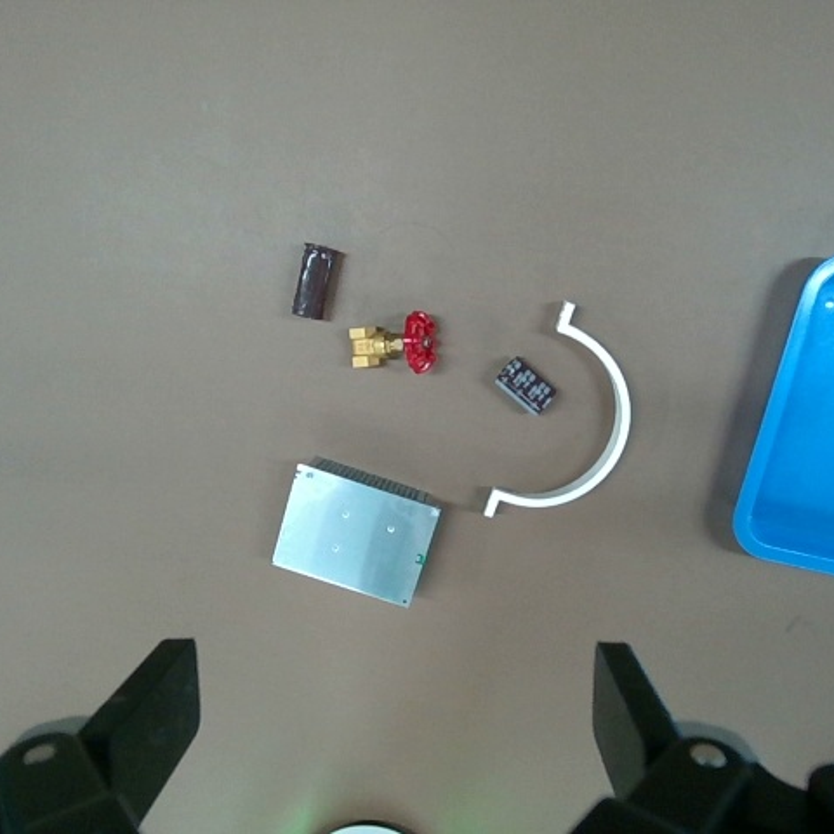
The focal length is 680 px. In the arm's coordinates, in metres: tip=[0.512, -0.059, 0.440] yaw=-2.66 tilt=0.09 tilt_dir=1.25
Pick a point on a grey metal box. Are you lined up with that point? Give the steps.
Grey metal box: at (357, 530)
Going straight down, the gripper lands at: (458, 418)
Error right in the picture ≈ -0.089 m
Error up in the picture ≈ -0.092 m
Picture right, in the arm's axes = (cos(yaw), sin(yaw)) = (cos(-2.66), sin(-2.66)) = (-0.886, -0.463)
Picture up, in the arm's axes = (-sin(yaw), cos(yaw)) = (0.463, -0.886)
Move = error right · picture right + error up · picture up = -0.089 · (-0.886, -0.463) + (-0.092) · (0.463, -0.886) = (0.036, 0.123) m
Target = tip + move = (0.512, -0.059) + (0.036, 0.123) = (0.548, 0.064) m
Length of the move = √(0.036² + 0.123²) = 0.128 m
Lined up (within 0.02 m)? 0.128 ≥ 0.02, so no
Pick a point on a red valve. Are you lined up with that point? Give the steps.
Red valve: at (419, 339)
Going straight down, the gripper lands at: (458, 418)
Error right in the picture ≈ -0.029 m
Error up in the picture ≈ 0.073 m
Picture right, in the arm's axes = (cos(yaw), sin(yaw)) = (cos(-2.66), sin(-2.66)) = (-0.886, -0.463)
Picture up, in the arm's axes = (-sin(yaw), cos(yaw)) = (0.463, -0.886)
Move = error right · picture right + error up · picture up = -0.029 · (-0.886, -0.463) + 0.073 · (0.463, -0.886) = (0.059, -0.051) m
Target = tip + move = (0.512, -0.059) + (0.059, -0.051) = (0.571, -0.110) m
Length of the move = √(0.059² + (-0.051)²) = 0.078 m
Lined up (within 0.02 m)? 0.078 ≥ 0.02, so no
